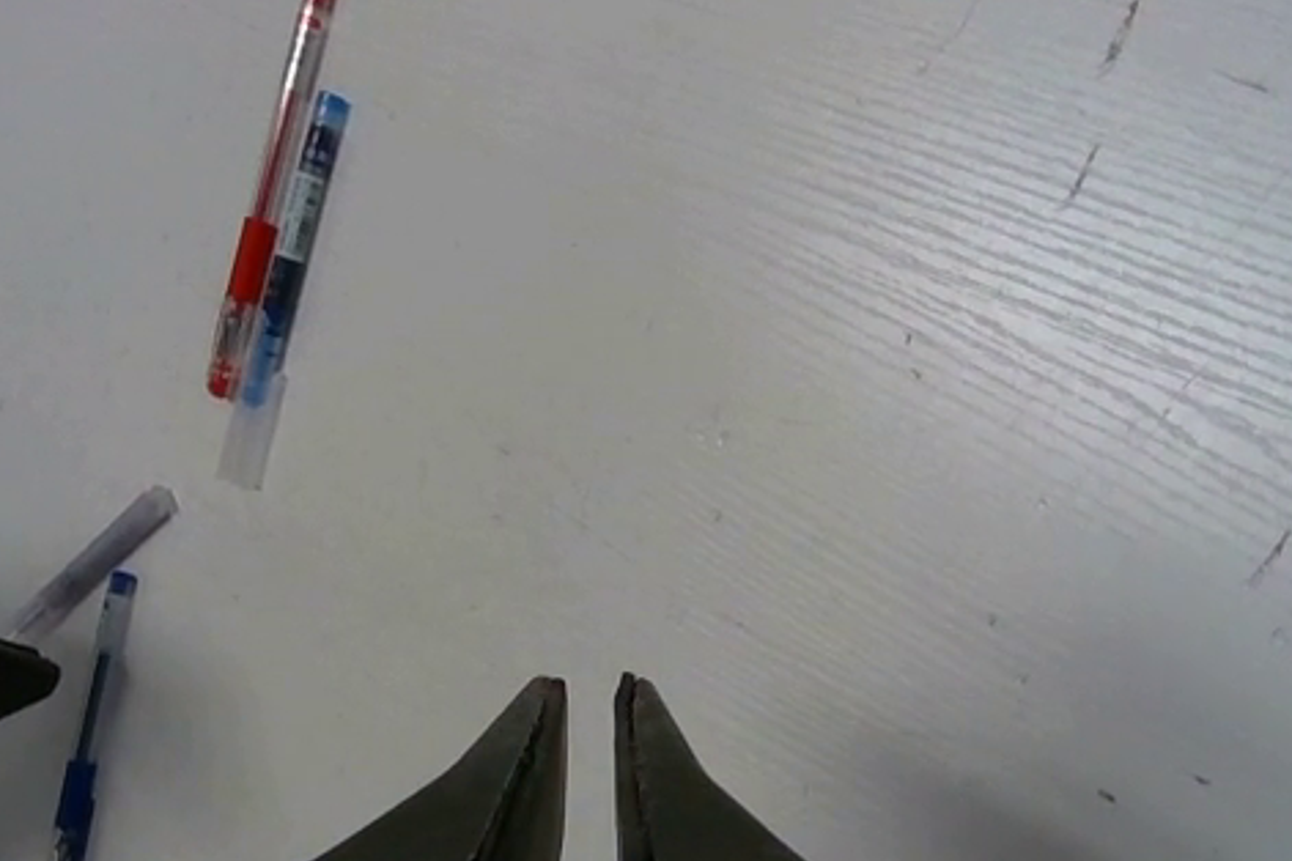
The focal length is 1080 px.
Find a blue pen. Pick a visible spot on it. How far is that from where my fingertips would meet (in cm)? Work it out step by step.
Where the fingertips would meet: pixel (591, 703), depth: about 14.9 cm
Blue pen: pixel (297, 226), depth: about 37.5 cm
Ahead = object depth - fingertip depth = 37.5 - 14.9 = 22.6 cm
Right of the fingertips: about -11.3 cm
Down from the fingertips: about -14.2 cm
Total distance = sqrt(ahead^2 + right^2 + down^2) = sqrt(22.6^2 + (-11.3)^2 + (-14.2)^2) = 29.0 cm
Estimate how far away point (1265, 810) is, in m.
0.25
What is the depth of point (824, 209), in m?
0.29
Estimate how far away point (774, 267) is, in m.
0.30
